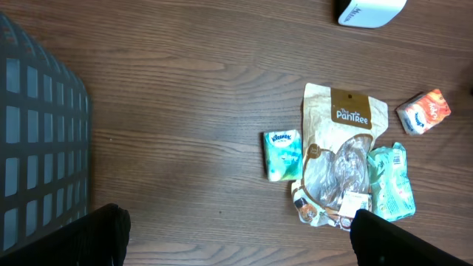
Along the tool's pointing axis, how far past the tip is the small orange packet at pixel [423, 111]?
308 millimeters
How far away from the fingertips is the green tissue packet at pixel [281, 154]?
273 millimeters
Distance of the brown pouch at pixel [346, 140] from the gripper fingertips?
329 millimeters
Quick check: fingertips to the teal packet at pixel [390, 183], along the approach axis, how far?
246 millimeters
